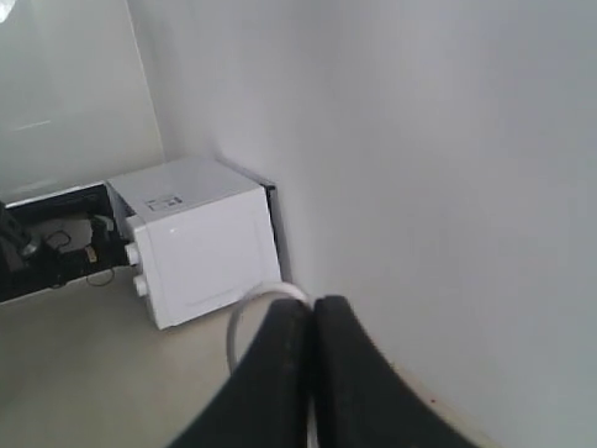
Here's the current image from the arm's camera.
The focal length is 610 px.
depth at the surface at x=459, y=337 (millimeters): 887
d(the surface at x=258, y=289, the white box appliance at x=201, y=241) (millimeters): 185
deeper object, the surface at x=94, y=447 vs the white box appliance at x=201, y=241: white box appliance at x=201, y=241
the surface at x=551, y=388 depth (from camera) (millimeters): 746
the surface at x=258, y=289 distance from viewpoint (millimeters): 1399
